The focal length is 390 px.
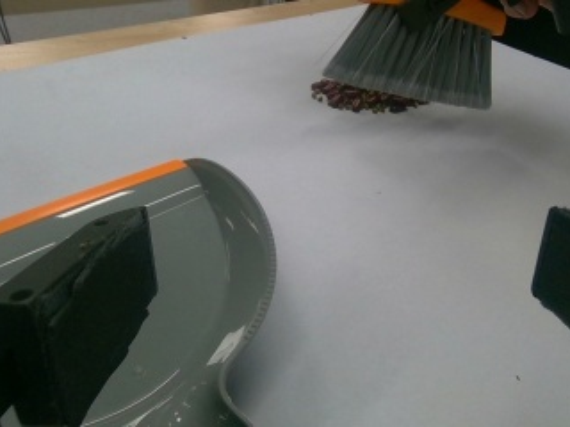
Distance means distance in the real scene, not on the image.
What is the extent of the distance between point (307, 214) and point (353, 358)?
0.095m

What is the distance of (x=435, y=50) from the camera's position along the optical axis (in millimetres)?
281

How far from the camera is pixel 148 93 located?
0.325m

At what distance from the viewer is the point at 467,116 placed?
14.32 inches

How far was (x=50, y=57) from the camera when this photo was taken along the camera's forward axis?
1.253ft

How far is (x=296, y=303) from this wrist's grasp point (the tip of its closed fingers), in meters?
0.094

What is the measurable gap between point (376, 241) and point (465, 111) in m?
0.221

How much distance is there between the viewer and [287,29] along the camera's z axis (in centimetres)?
47.4

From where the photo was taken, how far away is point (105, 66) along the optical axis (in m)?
0.351

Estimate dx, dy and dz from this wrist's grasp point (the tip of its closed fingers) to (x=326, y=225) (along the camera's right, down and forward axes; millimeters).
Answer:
(11, 5, 125)

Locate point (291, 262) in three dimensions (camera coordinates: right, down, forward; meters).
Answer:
(0.004, 0.027, 0.213)

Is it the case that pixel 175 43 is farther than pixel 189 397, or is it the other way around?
pixel 175 43

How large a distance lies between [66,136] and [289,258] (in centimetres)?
18.0

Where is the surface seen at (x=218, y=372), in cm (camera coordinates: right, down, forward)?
(-2.5, 5.9, 14.5)

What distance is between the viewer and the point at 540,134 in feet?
1.168

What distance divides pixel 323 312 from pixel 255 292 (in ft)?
0.138

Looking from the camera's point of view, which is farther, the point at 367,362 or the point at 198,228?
the point at 198,228

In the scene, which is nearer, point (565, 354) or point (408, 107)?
point (565, 354)

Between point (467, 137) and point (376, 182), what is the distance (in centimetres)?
12.2

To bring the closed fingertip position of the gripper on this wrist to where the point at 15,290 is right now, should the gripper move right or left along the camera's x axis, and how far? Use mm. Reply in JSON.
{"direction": "left", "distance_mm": 55}

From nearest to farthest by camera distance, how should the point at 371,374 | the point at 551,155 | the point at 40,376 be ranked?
1. the point at 40,376
2. the point at 371,374
3. the point at 551,155

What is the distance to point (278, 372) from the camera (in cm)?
16.8

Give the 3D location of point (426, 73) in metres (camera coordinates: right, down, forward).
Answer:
(0.107, -0.105, 0.286)

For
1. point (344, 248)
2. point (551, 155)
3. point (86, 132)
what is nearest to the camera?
point (344, 248)

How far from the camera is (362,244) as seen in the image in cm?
22.8

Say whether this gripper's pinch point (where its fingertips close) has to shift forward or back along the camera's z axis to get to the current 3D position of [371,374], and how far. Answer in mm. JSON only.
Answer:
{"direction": "forward", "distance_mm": 60}

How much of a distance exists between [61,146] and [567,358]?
32.2 cm
